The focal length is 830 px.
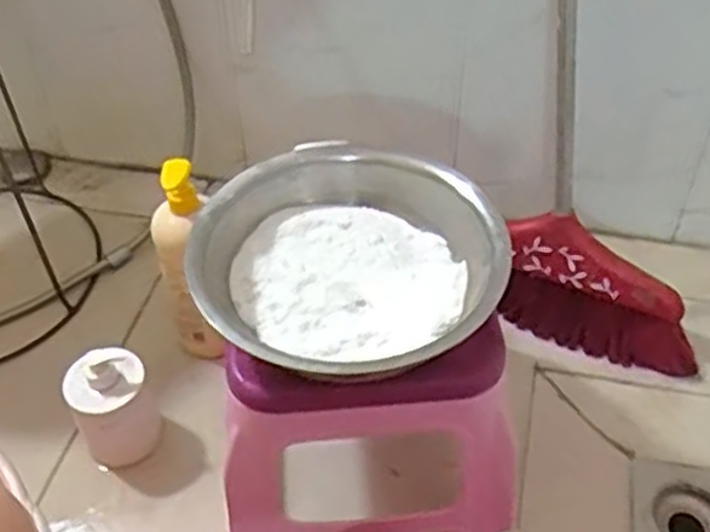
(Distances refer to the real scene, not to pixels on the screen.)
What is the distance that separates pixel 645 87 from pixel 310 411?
22.89 inches

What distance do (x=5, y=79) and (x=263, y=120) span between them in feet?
1.296

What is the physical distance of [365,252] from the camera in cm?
74.6

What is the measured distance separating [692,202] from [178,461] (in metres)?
0.717

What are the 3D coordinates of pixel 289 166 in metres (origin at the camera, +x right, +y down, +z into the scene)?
(-0.059, -0.089, 0.742)

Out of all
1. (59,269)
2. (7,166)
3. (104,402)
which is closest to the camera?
(104,402)

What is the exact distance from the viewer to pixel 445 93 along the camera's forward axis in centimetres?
104.6

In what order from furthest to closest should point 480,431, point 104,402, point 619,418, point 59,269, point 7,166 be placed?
point 7,166 → point 59,269 → point 619,418 → point 104,402 → point 480,431

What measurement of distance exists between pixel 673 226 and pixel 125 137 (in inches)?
32.91

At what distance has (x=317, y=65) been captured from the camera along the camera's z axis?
1042mm

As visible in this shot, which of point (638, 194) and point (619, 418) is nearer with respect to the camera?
point (619, 418)

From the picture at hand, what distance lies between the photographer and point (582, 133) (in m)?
1.040

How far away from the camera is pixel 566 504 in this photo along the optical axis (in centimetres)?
88.6

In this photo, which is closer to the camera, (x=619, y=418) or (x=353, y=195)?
(x=353, y=195)

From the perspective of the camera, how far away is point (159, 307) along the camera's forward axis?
1.074 metres

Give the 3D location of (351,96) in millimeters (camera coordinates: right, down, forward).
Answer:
(-5, -219, 1067)

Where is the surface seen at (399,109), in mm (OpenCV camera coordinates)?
(58, -202, 1070)

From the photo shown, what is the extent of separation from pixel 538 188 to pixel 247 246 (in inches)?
19.06

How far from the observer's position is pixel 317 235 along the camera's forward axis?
2.456 ft

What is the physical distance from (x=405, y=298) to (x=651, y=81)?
18.08 inches

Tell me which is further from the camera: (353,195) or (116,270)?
(116,270)

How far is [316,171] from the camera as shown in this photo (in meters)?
0.747

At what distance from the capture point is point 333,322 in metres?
0.709
